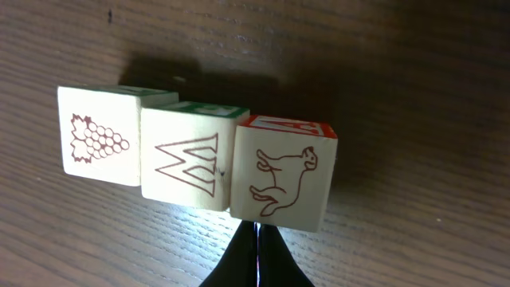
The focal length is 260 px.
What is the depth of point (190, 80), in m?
0.105
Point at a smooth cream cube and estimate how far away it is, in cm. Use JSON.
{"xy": [188, 128], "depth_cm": 7.8}
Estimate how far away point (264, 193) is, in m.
0.078
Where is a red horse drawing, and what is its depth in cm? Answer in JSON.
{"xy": [288, 167], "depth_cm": 7.5}
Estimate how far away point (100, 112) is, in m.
0.083
